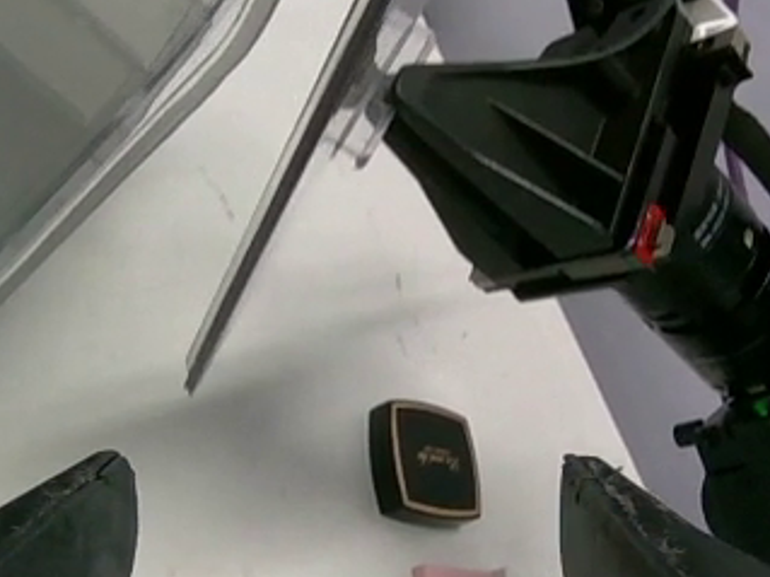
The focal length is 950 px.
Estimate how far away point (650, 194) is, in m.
0.286
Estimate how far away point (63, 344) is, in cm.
41.6
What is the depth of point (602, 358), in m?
0.747
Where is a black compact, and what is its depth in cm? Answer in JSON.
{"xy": [421, 443], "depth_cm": 52.3}
